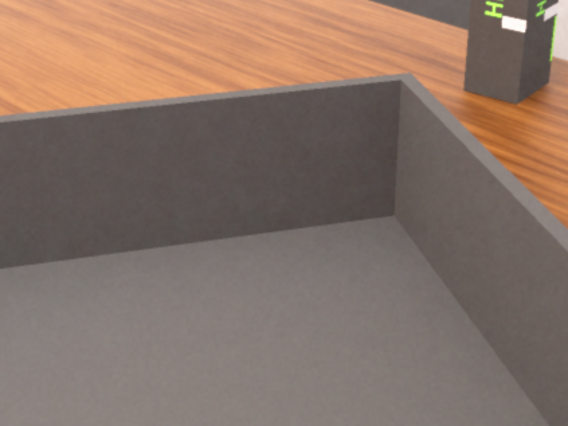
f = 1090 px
1. Let me check the distance from the point at (x=8, y=319) to the point at (x=318, y=270). Use inches. Tell me briefly.
Best guess: 5.4 inches.
2. How far into the scene is the point at (x=151, y=336), counting from the camera (inches)? Tell me briefly.
Somewhere near 17.7 inches.
3. i need the depth for the point at (x=339, y=320)
Use inches. Answer in a sentence.
The depth is 18.1 inches.
4. Depth check: is the point at (x=318, y=270) in front of the point at (x=504, y=325) from the camera's point of view?
No.
5. Could you work out the distance between the point at (x=104, y=336) and the point at (x=504, y=325) (inches)? Tell me briefly.
Best guess: 6.4 inches.
6. Give me the depth of the point at (x=104, y=336). Use inches. Answer in a sentence.
It's about 17.7 inches away.
